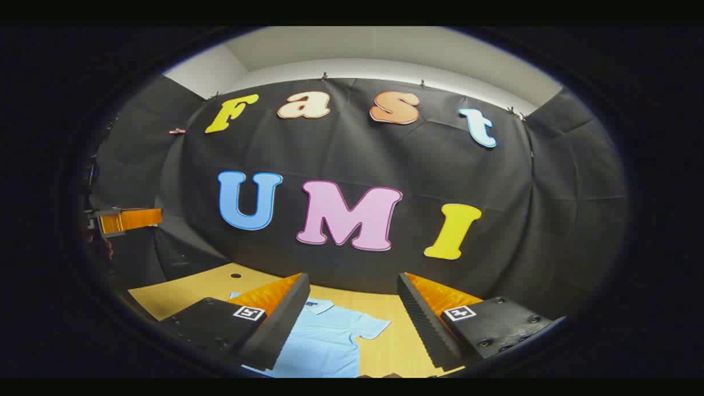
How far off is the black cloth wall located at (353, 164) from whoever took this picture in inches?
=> about 25.9 in
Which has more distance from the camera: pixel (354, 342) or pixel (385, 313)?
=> pixel (385, 313)
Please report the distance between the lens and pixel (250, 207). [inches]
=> about 27.9 in
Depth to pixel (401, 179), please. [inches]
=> about 25.7 in
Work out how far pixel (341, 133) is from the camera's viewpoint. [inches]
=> about 25.6 in
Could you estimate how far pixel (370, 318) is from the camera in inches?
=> about 23.6 in
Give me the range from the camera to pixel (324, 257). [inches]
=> about 28.5 in
